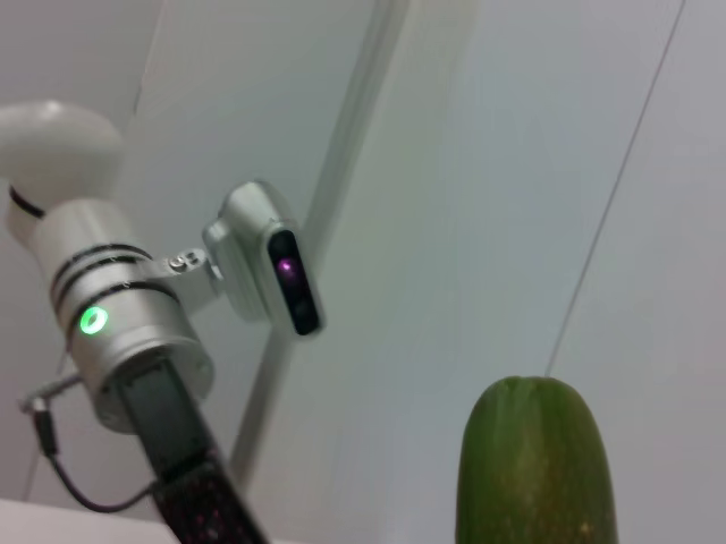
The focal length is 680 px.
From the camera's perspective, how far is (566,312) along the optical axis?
59.1cm

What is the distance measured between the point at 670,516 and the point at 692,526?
1.7 cm

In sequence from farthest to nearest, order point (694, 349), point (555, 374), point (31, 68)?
point (31, 68) → point (555, 374) → point (694, 349)

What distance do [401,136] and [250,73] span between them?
0.348m

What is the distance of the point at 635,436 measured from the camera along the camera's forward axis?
1.624 feet

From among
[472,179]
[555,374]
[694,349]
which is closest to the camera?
[694,349]

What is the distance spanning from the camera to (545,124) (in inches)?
27.42

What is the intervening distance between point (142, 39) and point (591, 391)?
0.976 meters

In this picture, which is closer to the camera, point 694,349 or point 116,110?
point 694,349

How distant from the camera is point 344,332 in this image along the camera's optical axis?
1.038 meters

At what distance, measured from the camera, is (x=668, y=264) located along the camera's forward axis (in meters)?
0.508

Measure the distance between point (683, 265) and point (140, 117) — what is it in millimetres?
950

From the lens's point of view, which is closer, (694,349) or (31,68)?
(694,349)

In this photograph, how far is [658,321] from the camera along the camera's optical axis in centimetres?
50.2

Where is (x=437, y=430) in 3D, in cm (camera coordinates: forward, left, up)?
(72.7, -7.1, -16.5)

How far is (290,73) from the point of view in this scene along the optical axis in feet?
4.069

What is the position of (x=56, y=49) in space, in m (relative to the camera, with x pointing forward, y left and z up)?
(1.145, 0.519, 0.373)

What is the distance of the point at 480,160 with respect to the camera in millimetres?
797

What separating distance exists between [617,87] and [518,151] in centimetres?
13.5

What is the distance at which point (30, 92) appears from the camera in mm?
1153

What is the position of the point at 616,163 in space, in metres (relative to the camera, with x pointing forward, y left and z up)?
(0.586, -0.208, 0.094)

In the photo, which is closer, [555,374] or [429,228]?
[555,374]

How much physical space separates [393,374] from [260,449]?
41.5cm
